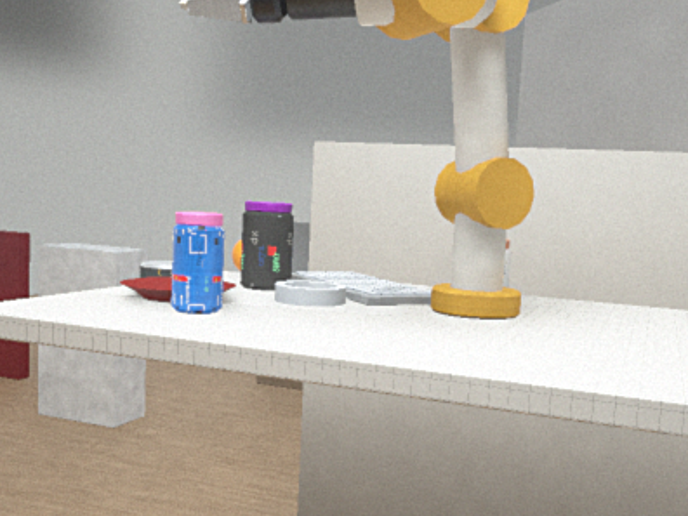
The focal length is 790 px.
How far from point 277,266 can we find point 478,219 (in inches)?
13.41

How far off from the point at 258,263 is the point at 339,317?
0.855ft

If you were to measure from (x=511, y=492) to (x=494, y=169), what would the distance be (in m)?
0.931

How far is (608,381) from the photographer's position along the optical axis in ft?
2.279

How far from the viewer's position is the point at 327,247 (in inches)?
71.73

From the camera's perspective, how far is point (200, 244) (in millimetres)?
947

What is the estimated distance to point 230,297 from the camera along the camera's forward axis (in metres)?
1.120

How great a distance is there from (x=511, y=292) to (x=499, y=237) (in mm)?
77

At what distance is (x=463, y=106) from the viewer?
104.1 centimetres

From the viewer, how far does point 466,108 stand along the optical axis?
3.403 feet

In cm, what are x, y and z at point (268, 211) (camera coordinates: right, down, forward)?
(-11.5, -7.1, 120.9)

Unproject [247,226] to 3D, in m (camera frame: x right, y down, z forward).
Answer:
(-0.148, -0.048, 1.219)

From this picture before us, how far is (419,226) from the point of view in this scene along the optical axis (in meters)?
1.735

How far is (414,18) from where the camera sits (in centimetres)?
81.3

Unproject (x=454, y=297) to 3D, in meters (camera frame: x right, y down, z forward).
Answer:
(0.147, 0.053, 1.041)

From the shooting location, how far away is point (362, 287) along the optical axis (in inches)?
46.58

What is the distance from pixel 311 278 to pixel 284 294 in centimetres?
21.4
